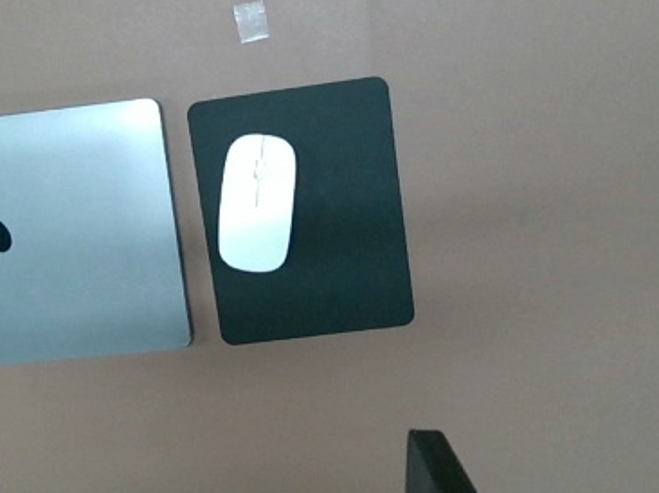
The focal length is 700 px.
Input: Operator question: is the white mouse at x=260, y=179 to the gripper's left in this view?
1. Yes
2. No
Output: 2.
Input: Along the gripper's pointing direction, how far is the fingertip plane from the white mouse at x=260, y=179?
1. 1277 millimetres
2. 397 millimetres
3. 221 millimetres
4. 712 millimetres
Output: 2.
